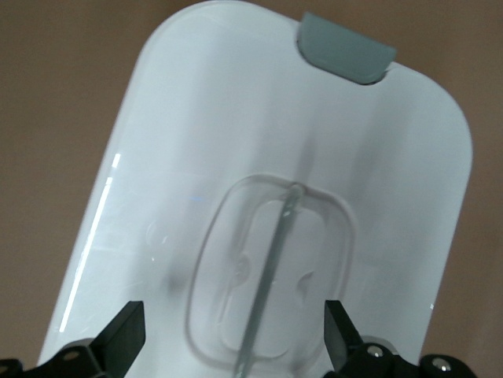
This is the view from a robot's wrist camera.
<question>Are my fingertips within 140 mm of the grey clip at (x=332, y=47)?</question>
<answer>nope</answer>
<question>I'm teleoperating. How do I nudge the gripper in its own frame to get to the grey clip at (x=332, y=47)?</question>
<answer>68 mm to the right; 163 mm up; 74 mm forward</answer>
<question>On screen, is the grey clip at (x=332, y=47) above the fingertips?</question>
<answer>yep</answer>
